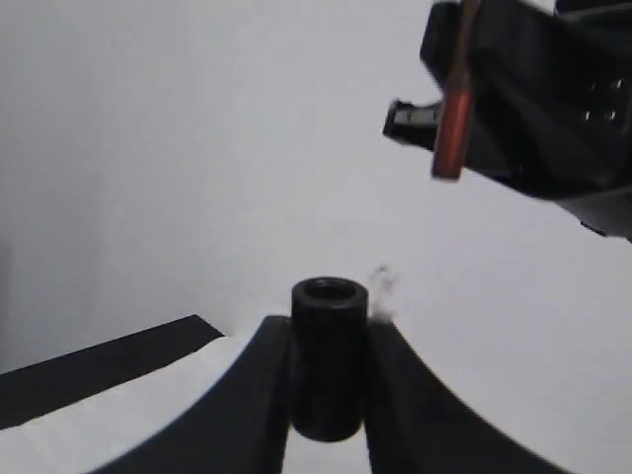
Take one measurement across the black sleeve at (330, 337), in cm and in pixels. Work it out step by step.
Physical size ≈ 3.5 cm
Endpoints: (330, 276), (330, 441)
Size in pixels = 441 − 276 = 165 px
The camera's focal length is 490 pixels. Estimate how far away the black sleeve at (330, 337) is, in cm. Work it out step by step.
Distance = focal length × physical size / size in pixels = 490 × 3.5 / 165 = 10.4 cm
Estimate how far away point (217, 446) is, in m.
0.07
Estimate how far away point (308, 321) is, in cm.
10.4
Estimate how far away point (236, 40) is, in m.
0.70
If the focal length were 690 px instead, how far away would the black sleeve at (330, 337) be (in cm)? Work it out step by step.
Distance = focal length × physical size / size in pixels = 690 × 3.5 / 165 = 14.6 cm
